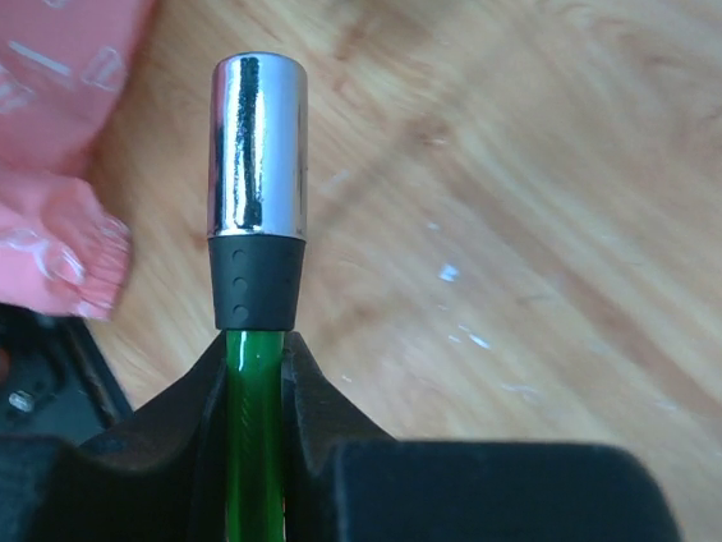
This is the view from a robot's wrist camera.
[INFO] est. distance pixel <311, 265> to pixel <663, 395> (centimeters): 20
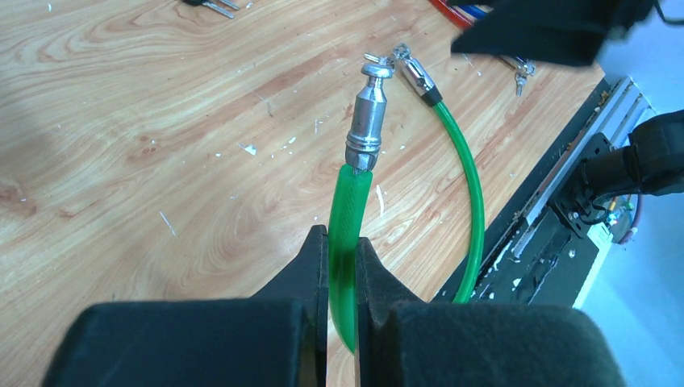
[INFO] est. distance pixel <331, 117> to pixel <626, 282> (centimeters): 48
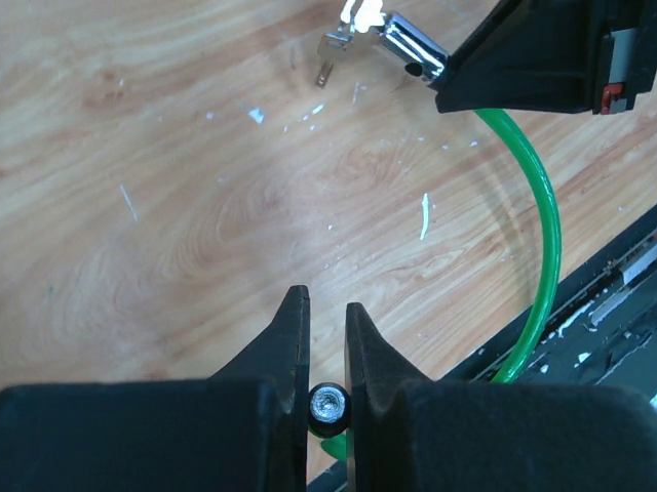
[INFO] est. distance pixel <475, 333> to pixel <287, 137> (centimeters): 20
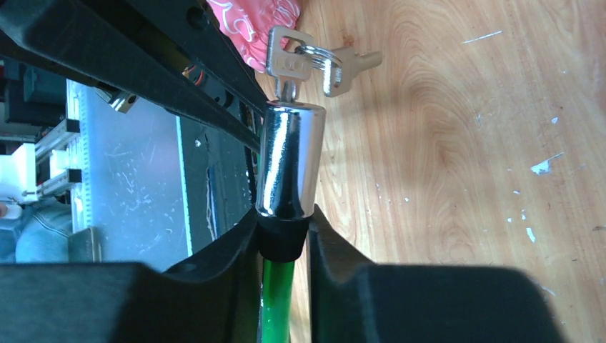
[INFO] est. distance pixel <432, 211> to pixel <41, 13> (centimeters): 23
